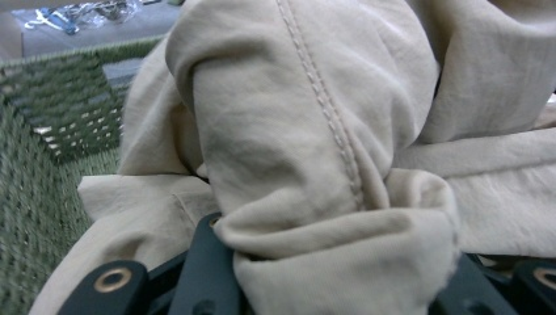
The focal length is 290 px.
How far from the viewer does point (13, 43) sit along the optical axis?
1.646m

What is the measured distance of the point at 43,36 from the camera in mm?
1802

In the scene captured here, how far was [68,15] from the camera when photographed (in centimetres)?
190.7

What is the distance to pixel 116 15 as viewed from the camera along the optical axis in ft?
6.883

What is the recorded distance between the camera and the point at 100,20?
2.011 metres

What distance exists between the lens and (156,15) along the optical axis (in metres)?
2.188

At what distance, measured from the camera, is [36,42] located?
1.751 metres

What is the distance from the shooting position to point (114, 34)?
1.917 m
